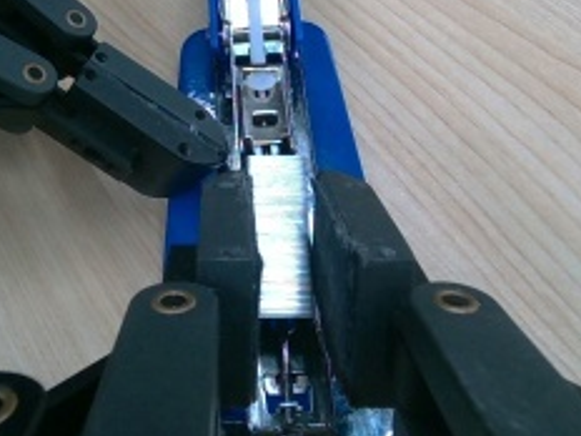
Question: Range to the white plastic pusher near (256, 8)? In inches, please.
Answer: 5.9

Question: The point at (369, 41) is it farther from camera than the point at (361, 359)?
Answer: Yes

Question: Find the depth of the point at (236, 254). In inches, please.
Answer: 2.9

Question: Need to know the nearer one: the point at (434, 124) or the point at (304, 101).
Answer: point at (304, 101)

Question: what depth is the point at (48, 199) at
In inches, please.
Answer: 6.2

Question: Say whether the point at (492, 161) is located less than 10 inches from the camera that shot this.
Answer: Yes

